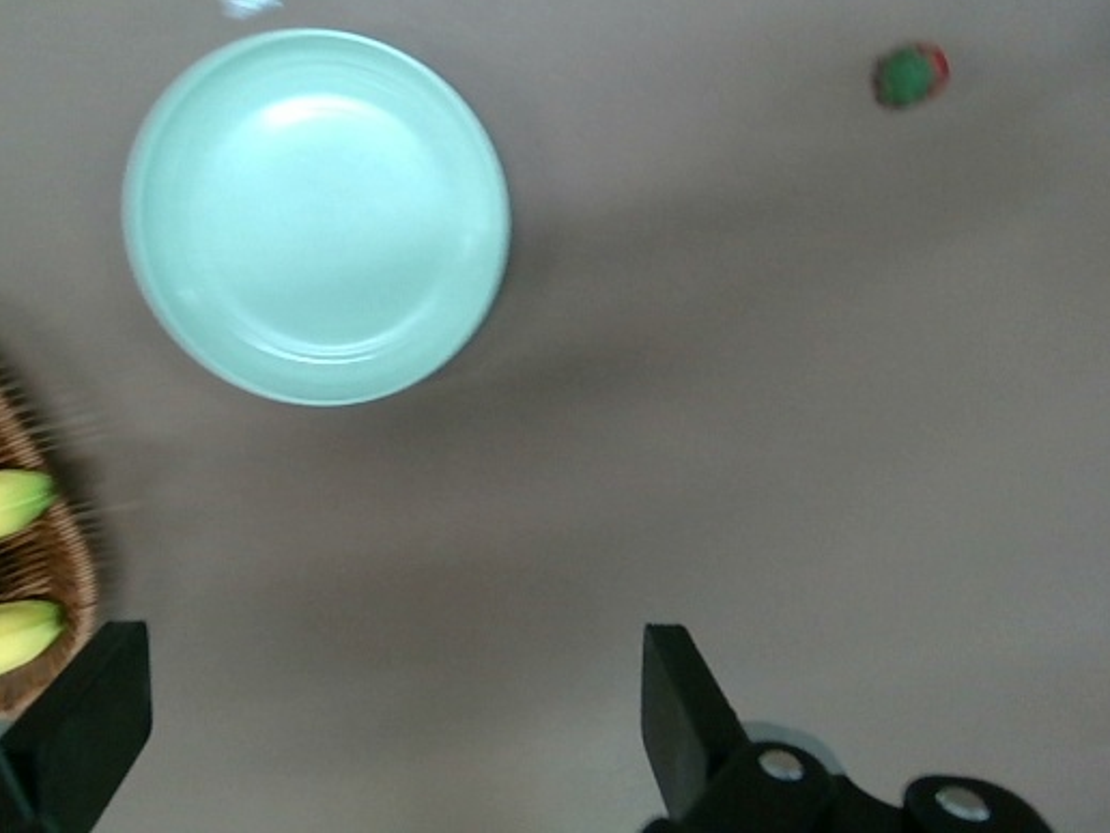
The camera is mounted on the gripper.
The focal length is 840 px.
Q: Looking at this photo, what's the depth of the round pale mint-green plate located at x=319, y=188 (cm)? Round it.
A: 45
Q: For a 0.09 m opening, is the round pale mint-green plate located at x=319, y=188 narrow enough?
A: no
